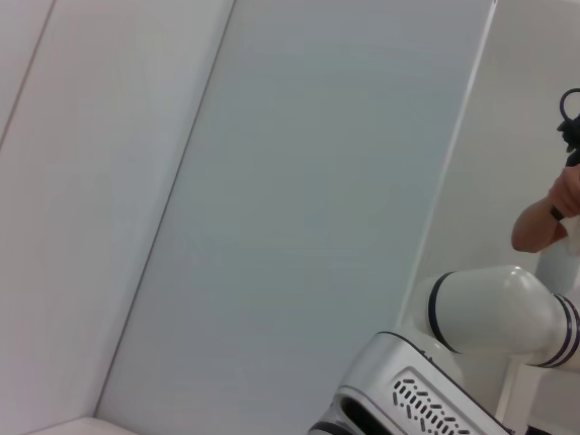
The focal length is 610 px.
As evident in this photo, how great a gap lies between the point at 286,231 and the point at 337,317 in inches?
5.94

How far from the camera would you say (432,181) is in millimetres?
921

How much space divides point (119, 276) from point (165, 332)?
0.378 feet

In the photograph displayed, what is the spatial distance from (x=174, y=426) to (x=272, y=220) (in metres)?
0.34

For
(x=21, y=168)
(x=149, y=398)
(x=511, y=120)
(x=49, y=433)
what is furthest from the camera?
(x=511, y=120)

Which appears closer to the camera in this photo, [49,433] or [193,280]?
[49,433]

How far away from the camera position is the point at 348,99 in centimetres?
95.5

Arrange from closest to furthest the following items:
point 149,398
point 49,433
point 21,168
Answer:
1. point 21,168
2. point 49,433
3. point 149,398

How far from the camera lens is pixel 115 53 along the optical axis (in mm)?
746

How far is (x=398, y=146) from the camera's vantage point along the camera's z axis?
93.4 cm

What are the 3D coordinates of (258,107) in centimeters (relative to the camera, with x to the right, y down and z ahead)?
(-5.0, -17.5, 98.0)

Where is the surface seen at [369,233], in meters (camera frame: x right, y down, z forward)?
(0.120, 0.024, 0.925)

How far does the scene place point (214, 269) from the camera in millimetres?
956

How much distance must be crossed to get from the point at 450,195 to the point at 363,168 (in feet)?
3.43

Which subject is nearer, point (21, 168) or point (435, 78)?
point (21, 168)

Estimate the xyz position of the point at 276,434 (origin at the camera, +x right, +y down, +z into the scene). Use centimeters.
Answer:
(-1.9, 31.7, 90.4)

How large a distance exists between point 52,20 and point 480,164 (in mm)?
1521

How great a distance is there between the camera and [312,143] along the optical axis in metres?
0.96

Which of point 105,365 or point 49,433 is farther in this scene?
point 105,365

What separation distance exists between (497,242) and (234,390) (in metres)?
1.21

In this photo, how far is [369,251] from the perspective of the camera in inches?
36.29

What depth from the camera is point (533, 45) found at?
6.244 feet

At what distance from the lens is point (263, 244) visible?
0.95 m
